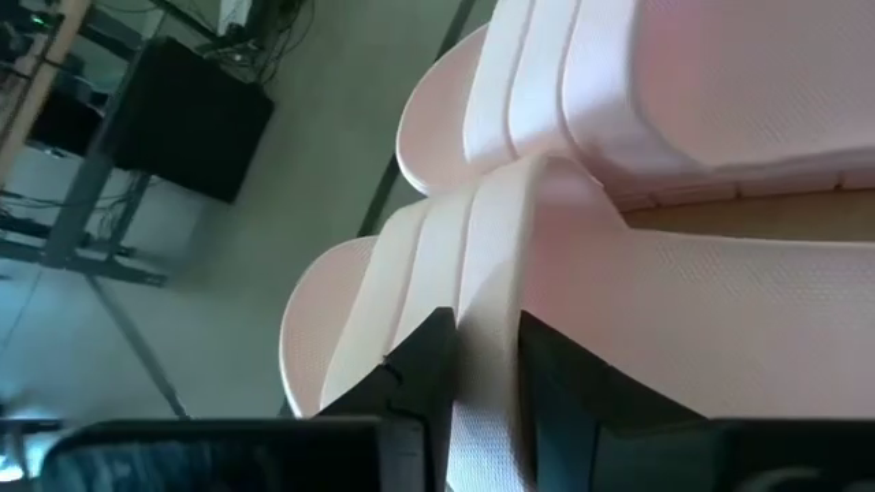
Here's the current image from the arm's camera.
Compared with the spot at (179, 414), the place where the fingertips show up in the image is higher.
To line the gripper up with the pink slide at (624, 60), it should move 0.04 m to the right and 0.06 m up.
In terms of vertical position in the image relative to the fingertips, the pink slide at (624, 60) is further up.
